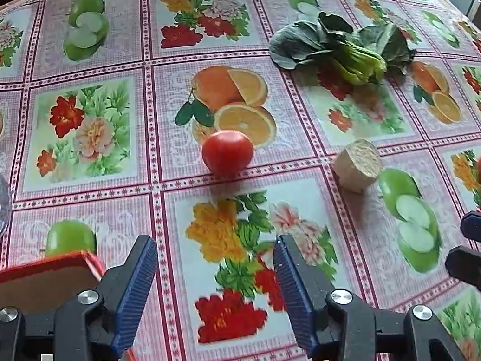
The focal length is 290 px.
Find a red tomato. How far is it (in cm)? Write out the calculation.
Pixel: (227, 151)
Edges: (207, 167), (247, 137)
Size in pixels = √((247 - 207)² + (167 - 137)²) = 50 px
True size ≈ 3.2 cm
Distance = focal length · true size / size in pixels = 290 · 3.2 / 50 = 18.6 cm
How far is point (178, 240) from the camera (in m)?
0.177
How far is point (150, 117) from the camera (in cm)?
22.6
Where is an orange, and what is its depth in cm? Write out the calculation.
Pixel: (252, 121)
Edges: (218, 109), (275, 135)
Size in pixels = √((275 - 218)² + (135 - 109)²) = 63 px
True size ≈ 5.0 cm
Distance = focal length · true size / size in pixels = 290 · 5.0 / 63 = 23.0 cm
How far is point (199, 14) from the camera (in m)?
0.269
